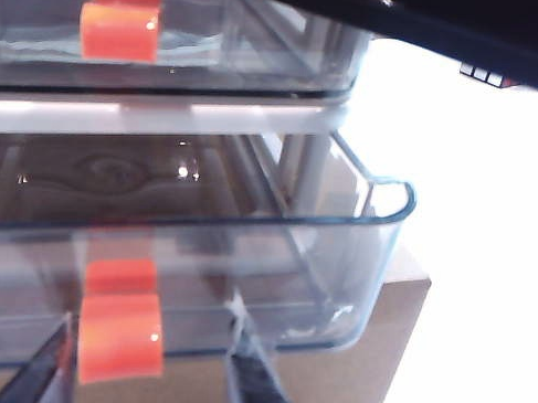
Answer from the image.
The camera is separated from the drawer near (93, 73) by 10.7 cm.
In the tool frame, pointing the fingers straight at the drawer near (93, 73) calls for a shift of 1.4 cm left and 4.0 cm up.
